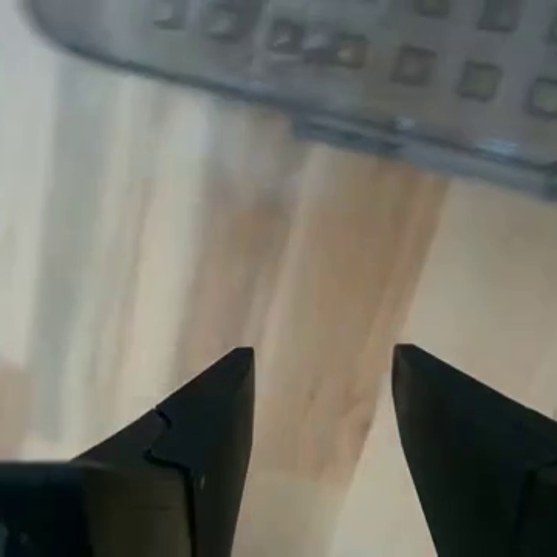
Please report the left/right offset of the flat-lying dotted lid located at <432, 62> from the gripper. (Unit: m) 0.033 to the right
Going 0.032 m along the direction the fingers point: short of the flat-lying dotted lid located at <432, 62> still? Yes
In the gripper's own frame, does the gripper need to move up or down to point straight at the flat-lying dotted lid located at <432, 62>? up
